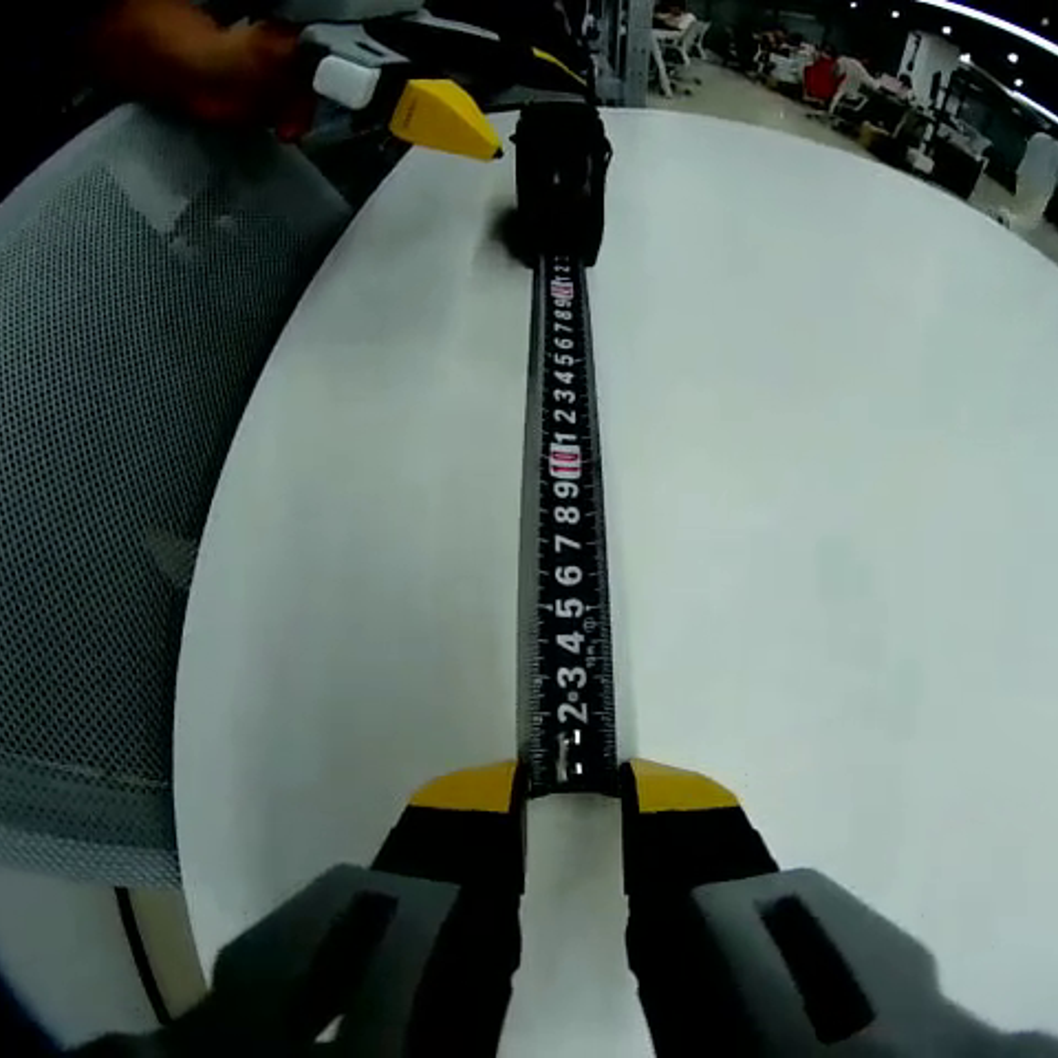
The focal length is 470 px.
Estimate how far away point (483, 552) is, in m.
0.154
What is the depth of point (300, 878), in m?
0.108
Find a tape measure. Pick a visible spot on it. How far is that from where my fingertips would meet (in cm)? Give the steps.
Where the fingertips would meet: at (590, 758), depth ≈ 12.5 cm
Tape measure: at (565, 710), depth ≈ 12.0 cm
Forward = object depth − fingertip depth = 12.0 − 12.5 = -0.5 cm
Right of the fingertips ≈ -0.7 cm
Down from the fingertips ≈ -1.7 cm
Distance = √(forward² + right² + down²) = √((-0.5)² + (-0.7)² + (-1.7)²) = 1.9 cm
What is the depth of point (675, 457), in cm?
16.9
